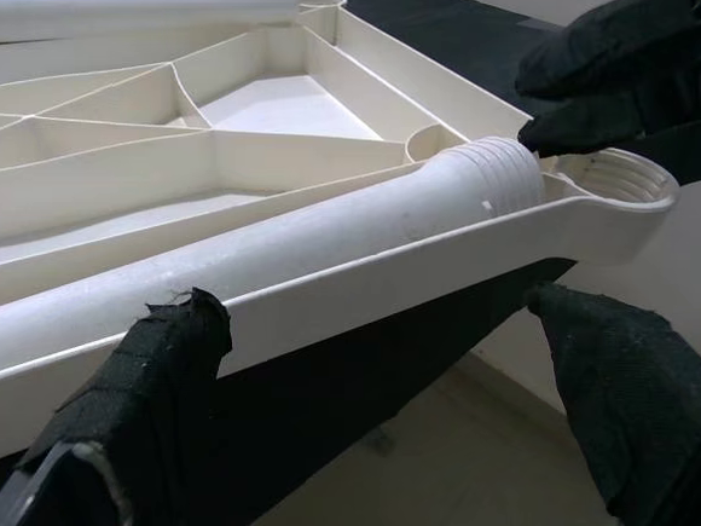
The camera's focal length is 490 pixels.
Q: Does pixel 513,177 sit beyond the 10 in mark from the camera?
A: No.
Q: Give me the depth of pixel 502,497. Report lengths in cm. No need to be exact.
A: ~82 cm.
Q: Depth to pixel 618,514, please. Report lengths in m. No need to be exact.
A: ~0.07 m.
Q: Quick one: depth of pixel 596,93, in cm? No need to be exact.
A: ~17 cm.
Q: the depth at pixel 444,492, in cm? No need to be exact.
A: ~83 cm.
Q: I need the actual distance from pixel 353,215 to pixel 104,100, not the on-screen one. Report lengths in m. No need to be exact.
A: ~0.19 m.
